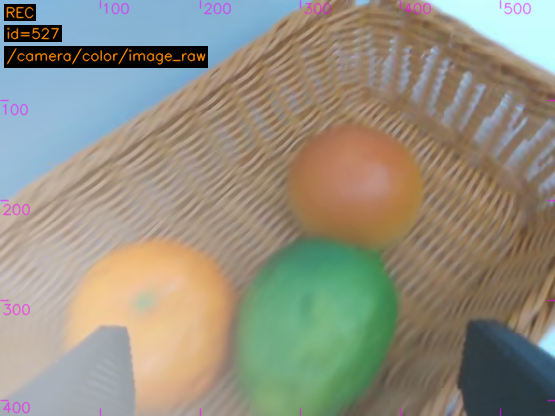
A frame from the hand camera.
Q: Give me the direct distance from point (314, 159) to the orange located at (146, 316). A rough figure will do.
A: 11 cm.
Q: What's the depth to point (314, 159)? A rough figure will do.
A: 26 cm.
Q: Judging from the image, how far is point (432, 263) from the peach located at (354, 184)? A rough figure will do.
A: 6 cm.
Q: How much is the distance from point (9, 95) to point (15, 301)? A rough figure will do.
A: 10 cm.
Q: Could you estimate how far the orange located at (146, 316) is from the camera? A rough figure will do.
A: 21 cm.
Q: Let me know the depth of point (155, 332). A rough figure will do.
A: 21 cm.
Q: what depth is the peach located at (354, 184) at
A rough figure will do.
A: 25 cm.
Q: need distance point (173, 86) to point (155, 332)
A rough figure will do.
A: 16 cm.
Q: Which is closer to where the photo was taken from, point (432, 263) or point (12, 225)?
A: Point (12, 225).
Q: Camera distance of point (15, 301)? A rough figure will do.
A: 25 cm.
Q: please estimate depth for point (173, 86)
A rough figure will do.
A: 31 cm.
